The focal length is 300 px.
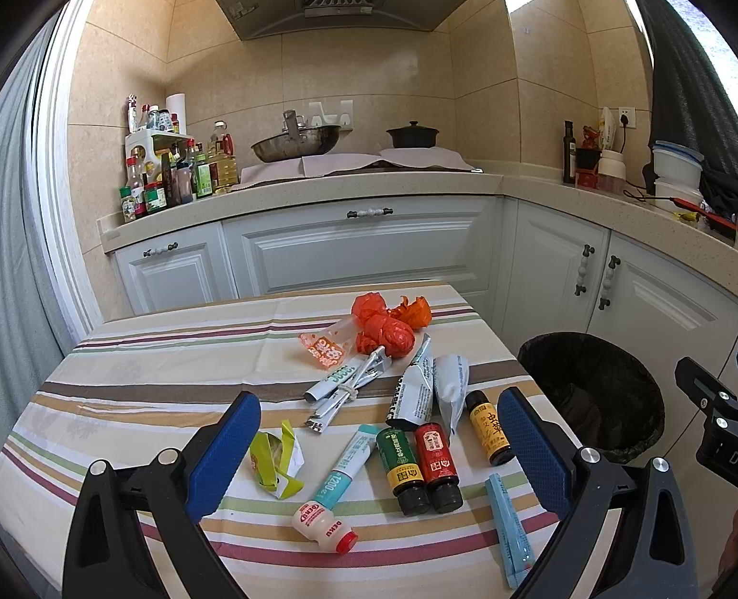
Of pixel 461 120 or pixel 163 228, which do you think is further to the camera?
pixel 461 120

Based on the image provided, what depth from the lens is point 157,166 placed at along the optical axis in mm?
698

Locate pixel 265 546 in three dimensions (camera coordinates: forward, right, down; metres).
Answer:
(0.135, -0.072, 0.164)

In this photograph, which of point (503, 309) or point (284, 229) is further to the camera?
point (503, 309)

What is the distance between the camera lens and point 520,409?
8.8cm

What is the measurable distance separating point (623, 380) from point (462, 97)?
1.254 meters

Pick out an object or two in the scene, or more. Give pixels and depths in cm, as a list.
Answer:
- black pot [412, 134]: 90.2 cm
- yellow-green wrapper [273, 457]: 18.2 cm
- teal tube [347, 464]: 19.0 cm
- light blue stick pack [511, 531]: 12.5 cm
- wok [298, 141]: 78.7 cm
- small white yogurt bottle [324, 527]: 13.4 cm

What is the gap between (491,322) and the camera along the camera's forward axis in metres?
0.971

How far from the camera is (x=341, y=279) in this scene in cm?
81.7

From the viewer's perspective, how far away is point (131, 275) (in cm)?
66.6

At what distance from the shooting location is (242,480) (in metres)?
0.184

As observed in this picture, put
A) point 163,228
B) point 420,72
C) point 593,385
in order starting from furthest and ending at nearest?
point 420,72 → point 163,228 → point 593,385

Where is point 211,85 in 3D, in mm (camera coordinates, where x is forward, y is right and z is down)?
(903, -706, -960)

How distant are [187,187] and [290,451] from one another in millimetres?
825

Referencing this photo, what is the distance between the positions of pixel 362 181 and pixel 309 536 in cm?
71.2

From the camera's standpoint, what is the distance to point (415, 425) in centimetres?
21.9

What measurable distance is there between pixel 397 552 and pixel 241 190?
2.598ft

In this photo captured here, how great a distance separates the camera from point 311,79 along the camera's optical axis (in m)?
0.986
